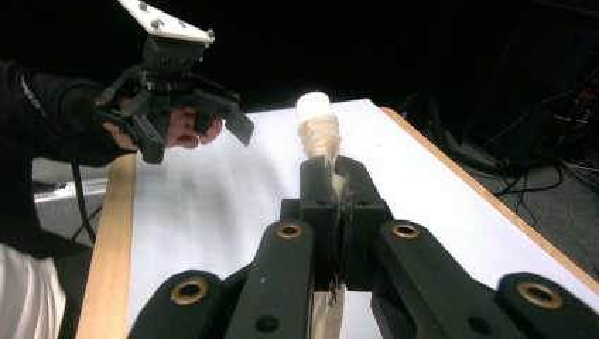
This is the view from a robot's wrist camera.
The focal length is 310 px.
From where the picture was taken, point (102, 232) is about 407 millimetres away.
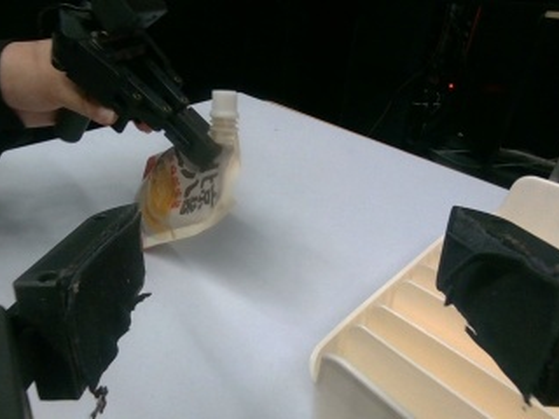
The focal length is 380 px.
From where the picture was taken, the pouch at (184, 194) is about 294 millimetres away.
